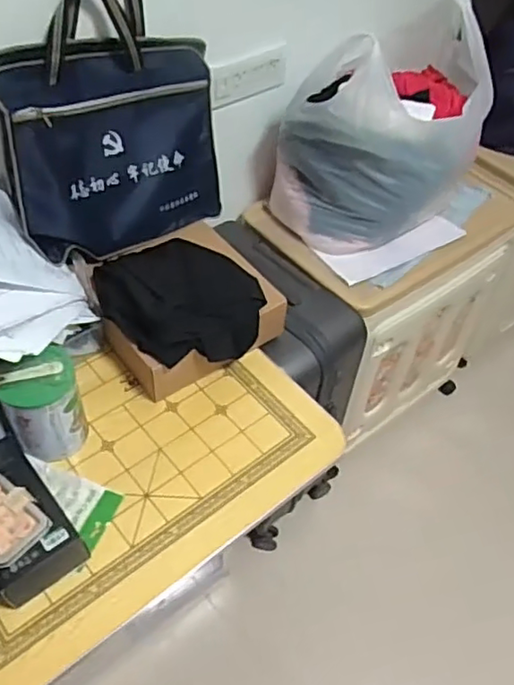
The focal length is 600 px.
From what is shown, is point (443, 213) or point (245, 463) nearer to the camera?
point (245, 463)

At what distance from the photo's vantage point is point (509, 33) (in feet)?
4.645

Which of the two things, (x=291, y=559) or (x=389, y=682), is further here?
(x=291, y=559)

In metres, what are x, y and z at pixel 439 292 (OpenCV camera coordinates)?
(0.405, -0.111, 1.337)

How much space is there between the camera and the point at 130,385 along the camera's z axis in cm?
96.1

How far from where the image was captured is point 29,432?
80.1cm

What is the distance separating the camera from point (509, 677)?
1287mm

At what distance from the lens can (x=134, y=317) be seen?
90.0 centimetres

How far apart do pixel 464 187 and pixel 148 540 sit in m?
1.081

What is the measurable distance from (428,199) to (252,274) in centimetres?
50.8

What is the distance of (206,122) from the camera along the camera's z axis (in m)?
1.037

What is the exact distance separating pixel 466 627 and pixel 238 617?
53.4cm

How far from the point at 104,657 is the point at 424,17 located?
1566 millimetres

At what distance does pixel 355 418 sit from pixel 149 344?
70.2cm

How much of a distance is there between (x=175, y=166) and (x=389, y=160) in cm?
38.9

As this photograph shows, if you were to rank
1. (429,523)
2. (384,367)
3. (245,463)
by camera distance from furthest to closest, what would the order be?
(429,523), (384,367), (245,463)

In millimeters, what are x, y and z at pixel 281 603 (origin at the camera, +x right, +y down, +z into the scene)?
(60, 633, 1437)

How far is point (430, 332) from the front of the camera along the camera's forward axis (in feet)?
4.786

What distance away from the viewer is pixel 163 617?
4.564 feet

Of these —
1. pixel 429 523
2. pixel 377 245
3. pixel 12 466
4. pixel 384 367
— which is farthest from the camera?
pixel 429 523

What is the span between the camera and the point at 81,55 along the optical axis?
898 mm

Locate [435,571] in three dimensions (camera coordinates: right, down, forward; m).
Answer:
(0.448, 0.575, 1.487)

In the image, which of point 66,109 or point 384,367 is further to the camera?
point 384,367
